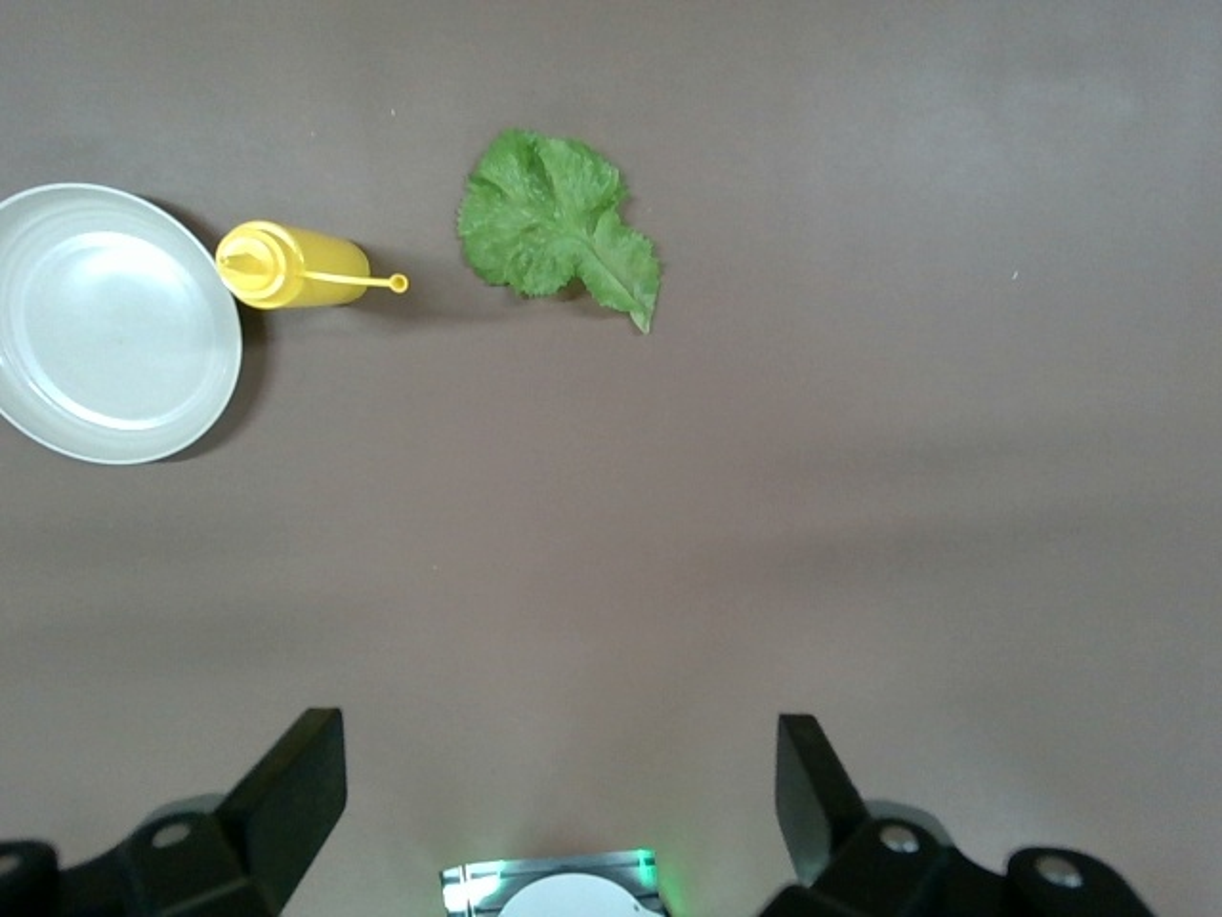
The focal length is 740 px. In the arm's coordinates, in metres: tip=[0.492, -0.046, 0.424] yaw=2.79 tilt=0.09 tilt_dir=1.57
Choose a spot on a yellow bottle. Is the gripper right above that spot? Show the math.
Yellow bottle: at (273, 266)
Where the gripper would land: (578, 428)
Error right in the image ~ -0.163 m
Error up in the image ~ 0.116 m
Image right, in the arm's axes = (cos(yaw), sin(yaw)) = (cos(2.79), sin(2.79)) = (-0.939, 0.344)
Image up, in the arm's axes = (-sin(yaw), cos(yaw)) = (-0.344, -0.939)
Move = error right * image right + error up * image up = -0.163 * (-0.939, 0.344) + 0.116 * (-0.344, -0.939) = (0.113, -0.165) m
New position = tip + move = (0.492, -0.046) + (0.113, -0.165) = (0.605, -0.211) m
Distance to move = sqrt(0.113**2 + (-0.165)**2) = 0.200 m
Lined up (within 0.02 m)? 0.200 >= 0.02, so no
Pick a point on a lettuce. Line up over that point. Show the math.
Lettuce: at (541, 224)
Where the gripper would land: (578, 428)
Error right in the image ~ -0.024 m
Error up in the image ~ 0.152 m
Image right, in the arm's axes = (cos(yaw), sin(yaw)) = (cos(2.79), sin(2.79)) = (-0.939, 0.344)
Image up, in the arm's axes = (-sin(yaw), cos(yaw)) = (-0.344, -0.939)
Move = error right * image right + error up * image up = -0.024 * (-0.939, 0.344) + 0.152 * (-0.344, -0.939) = (-0.030, -0.151) m
New position = tip + move = (0.492, -0.046) + (-0.030, -0.151) = (0.462, -0.197) m
Distance to move = sqrt((-0.030)**2 + (-0.151)**2) = 0.154 m
Lined up before the move (within 0.02 m)? 0.154 >= 0.02, so no
